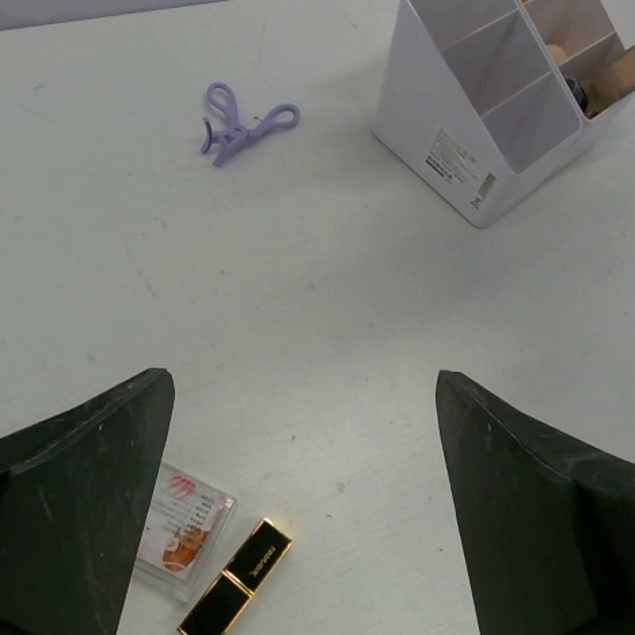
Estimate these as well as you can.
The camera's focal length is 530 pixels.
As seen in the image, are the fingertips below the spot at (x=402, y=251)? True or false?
True.
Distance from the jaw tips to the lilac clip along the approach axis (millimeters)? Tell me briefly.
That'd be 327 mm.
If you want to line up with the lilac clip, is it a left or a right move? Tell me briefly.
I'm going with left.
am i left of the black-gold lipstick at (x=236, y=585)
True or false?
false
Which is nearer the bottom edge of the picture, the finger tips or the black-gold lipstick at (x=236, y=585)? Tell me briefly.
The black-gold lipstick at (x=236, y=585) is closer to the bottom edge than the finger tips.
